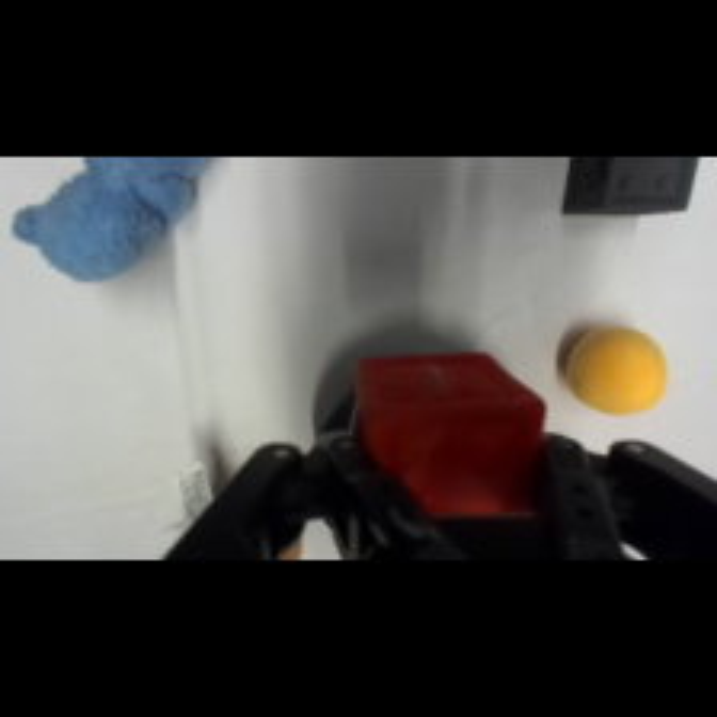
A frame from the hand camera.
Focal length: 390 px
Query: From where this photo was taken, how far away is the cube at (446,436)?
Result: Its depth is about 0.126 m.
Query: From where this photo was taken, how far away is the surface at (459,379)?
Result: Its depth is about 0.145 m.
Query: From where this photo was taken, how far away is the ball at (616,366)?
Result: Its depth is about 0.280 m.
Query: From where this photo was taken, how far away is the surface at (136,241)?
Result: Its depth is about 0.241 m.
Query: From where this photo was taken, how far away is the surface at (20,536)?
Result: Its depth is about 0.363 m.
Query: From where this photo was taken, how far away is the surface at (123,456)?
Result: Its depth is about 0.343 m.
